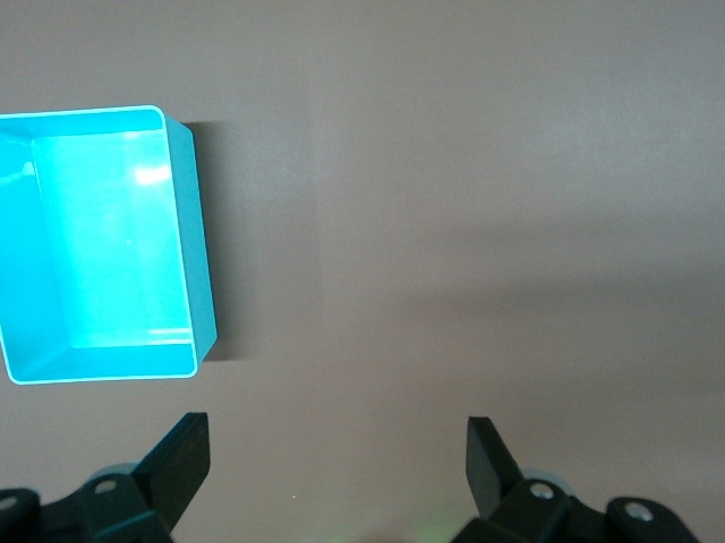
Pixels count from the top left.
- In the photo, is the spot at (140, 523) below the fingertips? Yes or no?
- Yes.
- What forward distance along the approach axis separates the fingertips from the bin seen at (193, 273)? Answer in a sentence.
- The axial distance from the jaws to the bin seen at (193, 273) is 0.394 metres.
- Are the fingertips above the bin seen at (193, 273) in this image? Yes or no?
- No.
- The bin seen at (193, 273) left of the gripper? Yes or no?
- Yes
